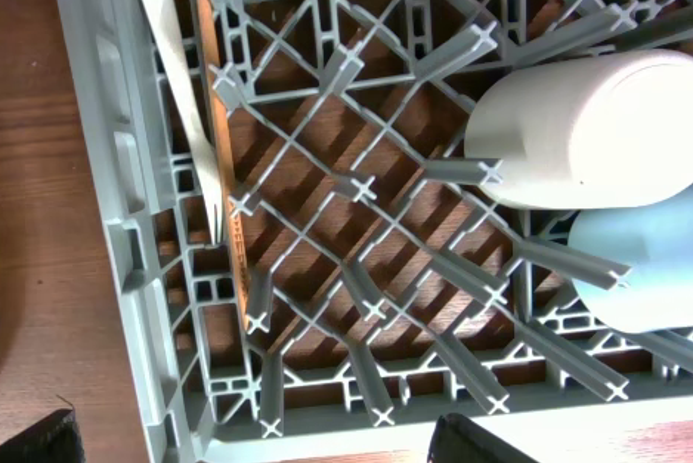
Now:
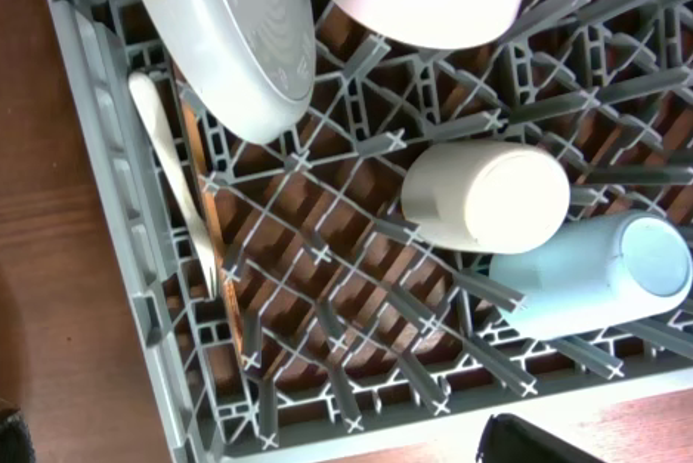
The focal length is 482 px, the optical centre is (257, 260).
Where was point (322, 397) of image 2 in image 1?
[339, 379]
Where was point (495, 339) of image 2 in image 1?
[559, 327]
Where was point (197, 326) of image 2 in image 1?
[193, 278]
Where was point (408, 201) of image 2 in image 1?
[477, 137]
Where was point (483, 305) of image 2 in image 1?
[546, 285]
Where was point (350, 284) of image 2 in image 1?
[387, 244]
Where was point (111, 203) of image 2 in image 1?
[87, 92]
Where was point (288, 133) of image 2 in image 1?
[329, 43]
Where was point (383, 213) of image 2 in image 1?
[438, 156]
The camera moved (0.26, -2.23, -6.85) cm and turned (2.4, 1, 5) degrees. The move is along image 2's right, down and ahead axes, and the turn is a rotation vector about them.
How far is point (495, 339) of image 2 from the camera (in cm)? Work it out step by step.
In image 1: (559, 327)
Lens distortion: small
Without the rotation = (559, 327) rotated by (-2.4, -1, -5) degrees = (555, 321)
Disparity in x = 555 − 495 = 60 px
Pixels from centre = 555 − 257 = 298 px
Depth = (focal length × move right − pixels from centre × move ahead) ÷ disparity = (482 × 0.26 − 298 × (-6.85)) ÷ 60 = (125.32 − (-2041.3)) ÷ 60 = 2166.62 ÷ 60 = 36.1 cm
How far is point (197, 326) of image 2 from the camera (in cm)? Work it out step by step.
In image 1: (193, 278)
Lens distortion: small
Without the rotation = (193, 278) rotated by (-2.4, -1, -5) degrees = (187, 304)
Disparity in y = 304 − 326 = -22 px
Pixels from centre = 304 − 260 = 44 px
Depth = (focal length × move down − pixels from centre × move ahead) ÷ disparity = (482 × (-2.23) − 44 × (-6.85)) ÷ (-22) = (-1074.86 − (-301.4)) ÷ (-22) = -773.46 ÷ (-22) = 35.2 cm
